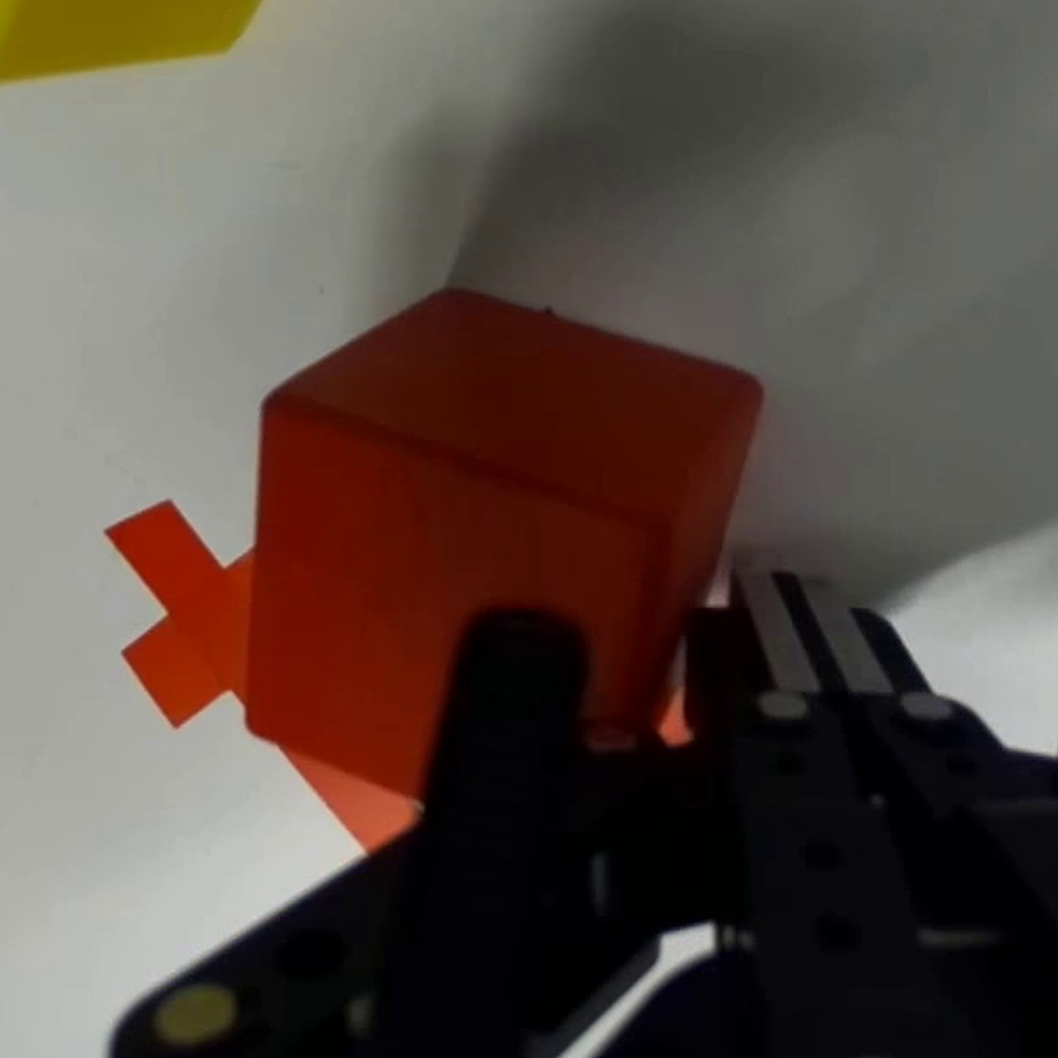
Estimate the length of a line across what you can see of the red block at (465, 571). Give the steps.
True size ≈ 6.7 cm
Opposite edges: (403, 790), (540, 311)
Apparent size = √((540 - 403)² + (790 - 311)²) = 498 px
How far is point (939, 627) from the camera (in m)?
0.17
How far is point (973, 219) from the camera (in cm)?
14.6
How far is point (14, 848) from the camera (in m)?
0.28
